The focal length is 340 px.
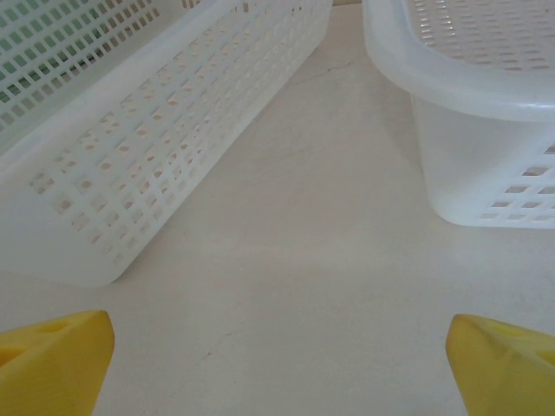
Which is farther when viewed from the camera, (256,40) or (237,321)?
(256,40)

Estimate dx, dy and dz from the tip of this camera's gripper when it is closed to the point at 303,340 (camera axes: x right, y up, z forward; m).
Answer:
(0.011, -0.026, 0.059)

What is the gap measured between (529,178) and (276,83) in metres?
0.175

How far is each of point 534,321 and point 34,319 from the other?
245mm

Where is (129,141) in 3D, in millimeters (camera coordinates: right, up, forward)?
(-59, 27, 137)

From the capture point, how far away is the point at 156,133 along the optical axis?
5.88 inches

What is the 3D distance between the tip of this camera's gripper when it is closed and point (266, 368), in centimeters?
6.6

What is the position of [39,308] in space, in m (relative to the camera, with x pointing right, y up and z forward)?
(-0.132, -0.056, 0.189)

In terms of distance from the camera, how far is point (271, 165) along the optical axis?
0.223 m

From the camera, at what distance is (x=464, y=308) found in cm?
14.8

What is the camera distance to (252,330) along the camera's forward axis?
0.524 feet

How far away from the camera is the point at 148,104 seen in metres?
0.132

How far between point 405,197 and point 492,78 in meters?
0.116

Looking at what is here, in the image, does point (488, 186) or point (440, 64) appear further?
point (488, 186)

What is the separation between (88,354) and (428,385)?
0.405ft

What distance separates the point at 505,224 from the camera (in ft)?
0.536

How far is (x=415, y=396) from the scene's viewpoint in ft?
0.435

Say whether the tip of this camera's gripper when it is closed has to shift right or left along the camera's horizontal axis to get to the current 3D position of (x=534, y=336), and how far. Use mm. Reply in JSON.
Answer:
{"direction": "right", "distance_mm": 57}

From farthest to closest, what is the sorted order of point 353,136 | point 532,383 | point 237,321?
point 353,136 > point 237,321 > point 532,383

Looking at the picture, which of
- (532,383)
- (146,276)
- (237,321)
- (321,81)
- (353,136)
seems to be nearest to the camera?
(532,383)

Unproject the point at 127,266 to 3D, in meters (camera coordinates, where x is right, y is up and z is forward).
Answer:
(-0.082, -0.033, 0.189)

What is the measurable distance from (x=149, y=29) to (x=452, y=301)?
37.7 centimetres

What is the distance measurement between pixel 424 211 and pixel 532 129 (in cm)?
9.0

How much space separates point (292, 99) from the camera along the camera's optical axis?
10.26 inches

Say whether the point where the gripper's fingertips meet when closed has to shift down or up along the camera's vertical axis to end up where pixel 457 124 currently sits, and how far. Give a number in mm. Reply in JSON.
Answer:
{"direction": "up", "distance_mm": 60}

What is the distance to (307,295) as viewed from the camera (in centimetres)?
16.5

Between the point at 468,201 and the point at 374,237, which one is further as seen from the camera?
the point at 374,237
